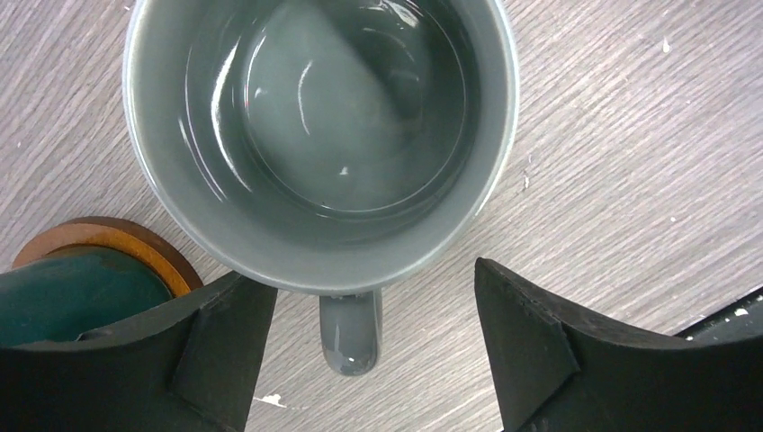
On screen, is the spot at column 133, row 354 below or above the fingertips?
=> In the photo, the spot at column 133, row 354 is below the fingertips.
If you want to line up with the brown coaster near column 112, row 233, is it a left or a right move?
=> left
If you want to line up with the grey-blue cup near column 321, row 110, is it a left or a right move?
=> left
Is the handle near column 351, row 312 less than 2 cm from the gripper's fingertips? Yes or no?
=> No.
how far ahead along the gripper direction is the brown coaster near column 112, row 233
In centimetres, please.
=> The brown coaster near column 112, row 233: 3.8 cm.
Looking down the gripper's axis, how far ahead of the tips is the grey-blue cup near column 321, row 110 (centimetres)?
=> About 6.3 cm.
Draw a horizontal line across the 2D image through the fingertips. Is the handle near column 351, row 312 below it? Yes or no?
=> Yes.
